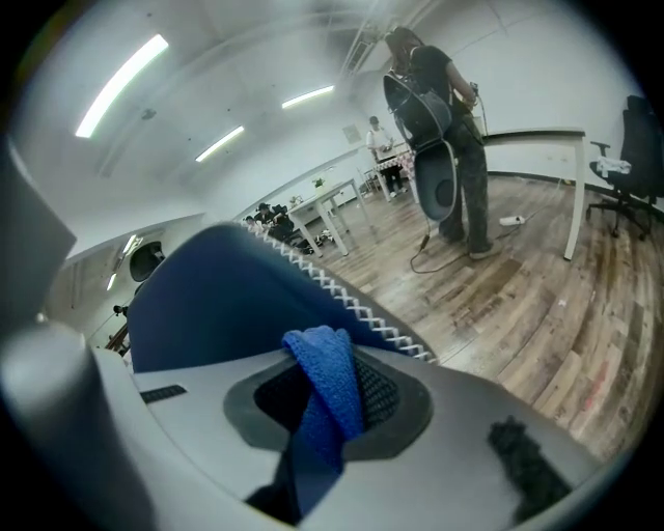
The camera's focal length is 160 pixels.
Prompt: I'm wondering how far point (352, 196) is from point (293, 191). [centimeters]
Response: ~180.1 centimeters

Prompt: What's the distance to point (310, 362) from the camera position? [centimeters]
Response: ~8.0 centimeters

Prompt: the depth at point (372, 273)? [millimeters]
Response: ~1372 millimeters

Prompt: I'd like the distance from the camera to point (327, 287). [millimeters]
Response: ~113 millimeters

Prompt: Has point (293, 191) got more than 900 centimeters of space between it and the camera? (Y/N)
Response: N

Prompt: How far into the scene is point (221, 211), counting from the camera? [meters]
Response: ~3.932 meters

